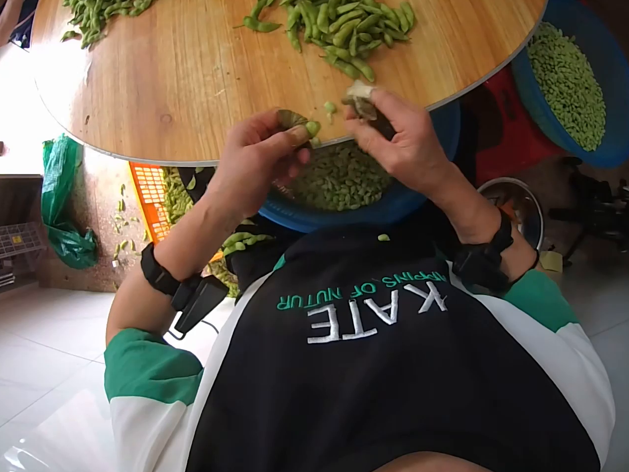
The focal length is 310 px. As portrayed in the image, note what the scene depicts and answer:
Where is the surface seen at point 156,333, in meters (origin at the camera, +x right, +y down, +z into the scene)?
(-0.173, 0.108, 0.290)

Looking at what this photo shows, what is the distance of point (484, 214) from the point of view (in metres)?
0.298

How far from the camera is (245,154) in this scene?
25.2 centimetres

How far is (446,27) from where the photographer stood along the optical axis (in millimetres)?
304

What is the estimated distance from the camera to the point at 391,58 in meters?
0.320

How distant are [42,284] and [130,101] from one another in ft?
6.420

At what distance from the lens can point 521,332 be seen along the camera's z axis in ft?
0.644

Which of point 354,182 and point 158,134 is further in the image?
point 354,182

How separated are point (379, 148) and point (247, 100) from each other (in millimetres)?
181

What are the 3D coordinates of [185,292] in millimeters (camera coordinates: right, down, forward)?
(-132, 59, 289)

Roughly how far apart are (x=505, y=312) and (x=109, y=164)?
1.565 metres

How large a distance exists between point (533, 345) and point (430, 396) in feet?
0.327

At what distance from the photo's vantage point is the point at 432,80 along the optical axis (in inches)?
12.52

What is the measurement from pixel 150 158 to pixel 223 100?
5.01 inches

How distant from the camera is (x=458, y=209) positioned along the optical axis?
29.4 cm

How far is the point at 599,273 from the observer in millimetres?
888

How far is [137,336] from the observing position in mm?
274

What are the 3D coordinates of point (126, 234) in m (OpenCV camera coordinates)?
(-0.898, -0.003, 1.256)

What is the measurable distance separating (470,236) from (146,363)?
1.187 feet
